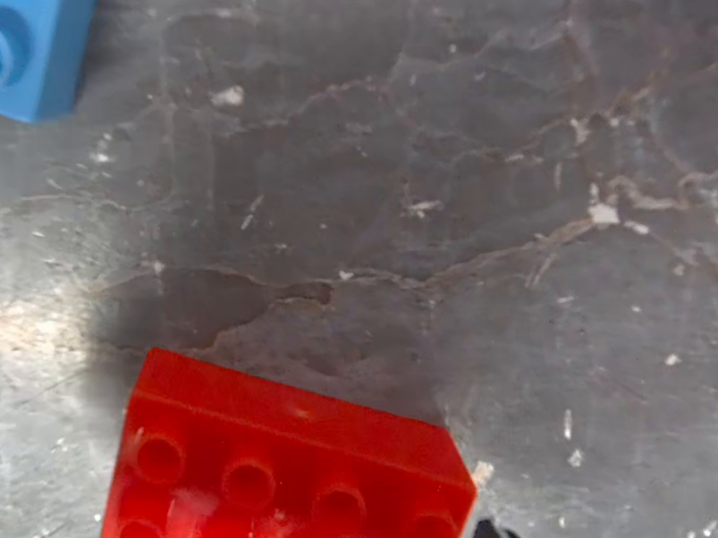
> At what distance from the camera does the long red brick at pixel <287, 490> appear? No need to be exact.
11 centimeters
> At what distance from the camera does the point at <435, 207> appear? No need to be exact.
12 centimeters
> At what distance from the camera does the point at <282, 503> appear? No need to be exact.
11 centimeters
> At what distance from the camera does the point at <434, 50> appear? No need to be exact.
11 centimeters
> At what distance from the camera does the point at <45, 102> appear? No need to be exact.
9 centimeters
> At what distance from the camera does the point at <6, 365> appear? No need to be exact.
11 centimeters
